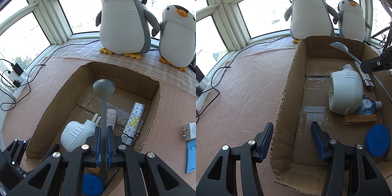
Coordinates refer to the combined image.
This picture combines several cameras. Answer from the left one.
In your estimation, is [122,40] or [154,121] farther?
[122,40]

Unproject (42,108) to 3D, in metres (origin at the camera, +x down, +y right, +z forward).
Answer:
(0.029, -0.176, 0.254)

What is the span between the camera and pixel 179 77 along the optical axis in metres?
0.193

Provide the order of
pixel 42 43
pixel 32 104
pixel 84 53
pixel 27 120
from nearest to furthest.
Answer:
pixel 27 120
pixel 32 104
pixel 84 53
pixel 42 43

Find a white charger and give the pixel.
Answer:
[193,131]

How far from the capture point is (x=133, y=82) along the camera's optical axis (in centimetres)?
17.5

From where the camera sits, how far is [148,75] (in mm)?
217

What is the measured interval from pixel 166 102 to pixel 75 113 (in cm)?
21.4

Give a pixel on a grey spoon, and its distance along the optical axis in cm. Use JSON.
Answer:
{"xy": [104, 90], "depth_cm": 14.0}

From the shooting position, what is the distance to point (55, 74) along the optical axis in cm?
31.9

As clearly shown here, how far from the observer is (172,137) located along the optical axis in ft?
0.430

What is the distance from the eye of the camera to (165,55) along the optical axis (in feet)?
0.694

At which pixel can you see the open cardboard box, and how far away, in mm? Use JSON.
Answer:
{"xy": [156, 108], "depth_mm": 111}

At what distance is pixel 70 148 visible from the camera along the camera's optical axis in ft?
0.408

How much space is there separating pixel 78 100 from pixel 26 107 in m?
0.246

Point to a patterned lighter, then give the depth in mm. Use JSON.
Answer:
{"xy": [134, 120], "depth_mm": 154}

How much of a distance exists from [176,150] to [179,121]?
0.209ft

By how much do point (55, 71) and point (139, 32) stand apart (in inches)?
12.55

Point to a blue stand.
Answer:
(191, 155)

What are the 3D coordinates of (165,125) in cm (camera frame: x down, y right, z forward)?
(5.4, 13.7, 14.8)

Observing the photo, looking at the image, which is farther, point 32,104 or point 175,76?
point 32,104

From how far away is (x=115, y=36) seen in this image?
0.236 m
